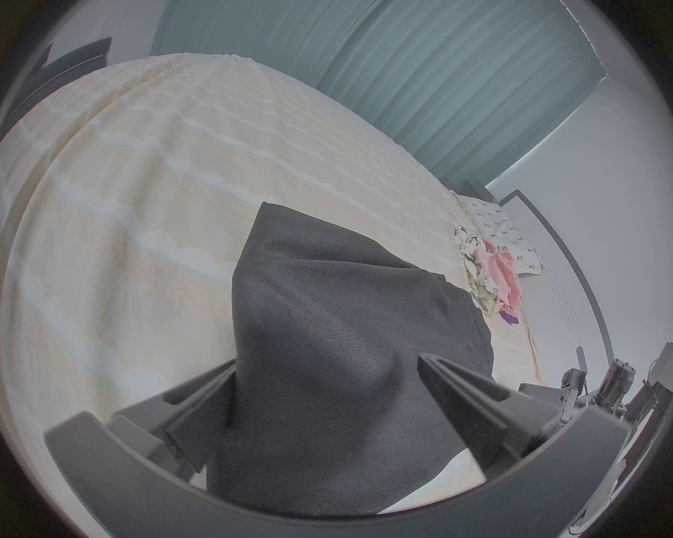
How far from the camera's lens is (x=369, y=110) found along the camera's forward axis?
1018 mm

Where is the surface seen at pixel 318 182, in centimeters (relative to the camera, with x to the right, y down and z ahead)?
(-2.1, -10.7, 21.1)

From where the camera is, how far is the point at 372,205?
0.850 ft

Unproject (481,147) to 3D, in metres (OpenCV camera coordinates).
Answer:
(1.207, -1.002, 1.065)

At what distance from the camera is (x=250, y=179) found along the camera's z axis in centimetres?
15.4

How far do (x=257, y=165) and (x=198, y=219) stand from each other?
0.10m

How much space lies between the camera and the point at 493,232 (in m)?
0.84

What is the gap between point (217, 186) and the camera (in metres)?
0.13

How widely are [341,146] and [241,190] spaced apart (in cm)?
28.7

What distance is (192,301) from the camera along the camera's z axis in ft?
0.28

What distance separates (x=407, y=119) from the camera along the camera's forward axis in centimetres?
103.0

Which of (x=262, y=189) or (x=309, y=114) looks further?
(x=309, y=114)

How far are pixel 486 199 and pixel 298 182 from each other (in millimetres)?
1666

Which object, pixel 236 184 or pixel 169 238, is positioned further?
pixel 236 184

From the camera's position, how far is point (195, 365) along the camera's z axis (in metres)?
0.07

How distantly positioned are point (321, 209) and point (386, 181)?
249 mm

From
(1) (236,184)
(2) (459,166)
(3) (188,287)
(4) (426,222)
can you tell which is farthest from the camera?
(2) (459,166)

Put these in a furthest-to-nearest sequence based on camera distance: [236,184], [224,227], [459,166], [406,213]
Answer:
[459,166] → [406,213] → [236,184] → [224,227]

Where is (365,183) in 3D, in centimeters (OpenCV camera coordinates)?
(5.2, -14.7, 29.0)

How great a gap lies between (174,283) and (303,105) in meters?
0.54

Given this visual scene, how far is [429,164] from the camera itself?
4.241ft

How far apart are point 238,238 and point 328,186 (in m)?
0.14

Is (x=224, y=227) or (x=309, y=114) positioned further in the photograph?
(x=309, y=114)
